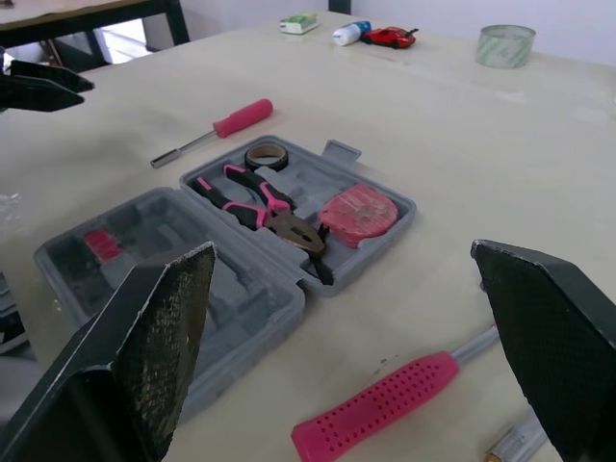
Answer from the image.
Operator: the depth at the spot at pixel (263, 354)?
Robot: 228 mm
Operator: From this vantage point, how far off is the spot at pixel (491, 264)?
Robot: 93 mm
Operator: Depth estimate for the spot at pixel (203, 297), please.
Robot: 91 mm
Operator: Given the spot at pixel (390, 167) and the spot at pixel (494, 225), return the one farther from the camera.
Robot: the spot at pixel (390, 167)
